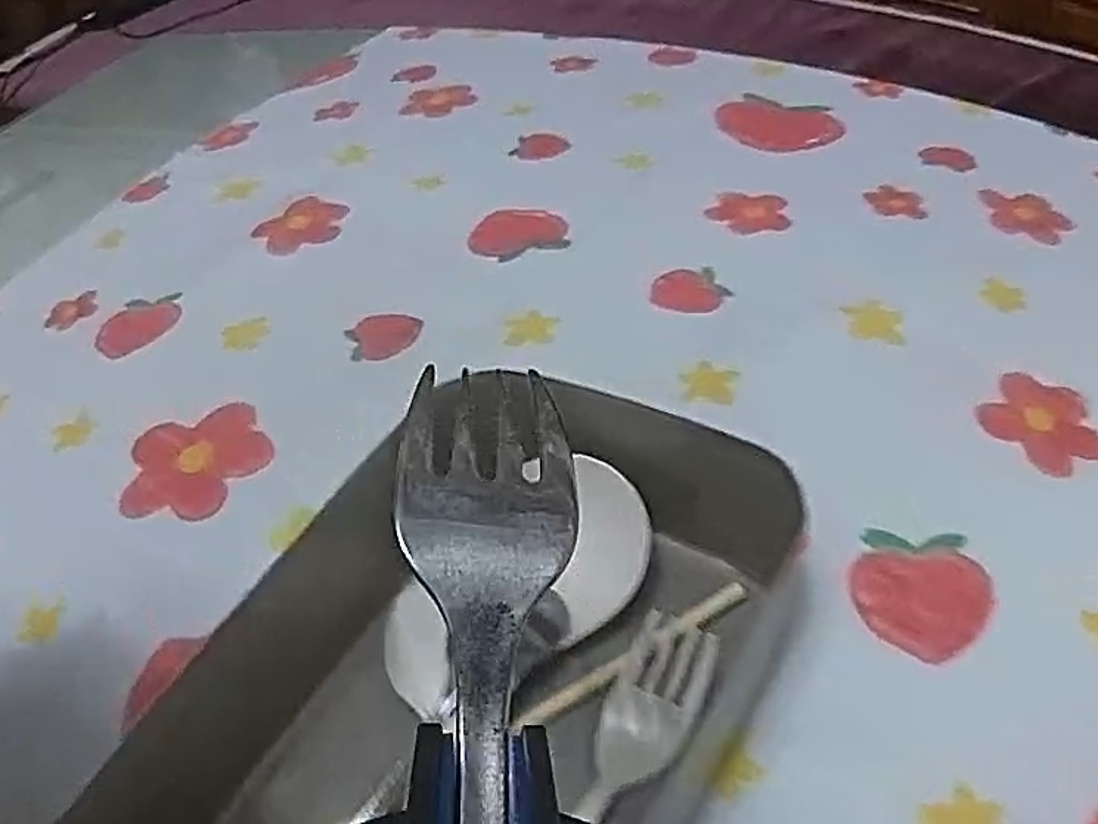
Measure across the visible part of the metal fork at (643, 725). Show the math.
Real size ≈ 2.6 cm
Edge pixels: (604, 707), (685, 745)
Apparent size = √((685 - 604)² + (745 - 707)²) = 89 px
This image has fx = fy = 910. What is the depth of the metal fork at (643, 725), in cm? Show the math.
Distance from the camera = focal length × real size / apparent size = 910 × 2.6 / 89 = 26.6 cm
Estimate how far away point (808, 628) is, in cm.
26.7
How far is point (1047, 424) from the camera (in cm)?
30.4
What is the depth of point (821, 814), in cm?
22.7
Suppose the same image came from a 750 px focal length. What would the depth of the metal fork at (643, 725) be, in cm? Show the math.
Distance from the camera = focal length × real size / apparent size = 750 × 2.6 / 89 = 21.9 cm
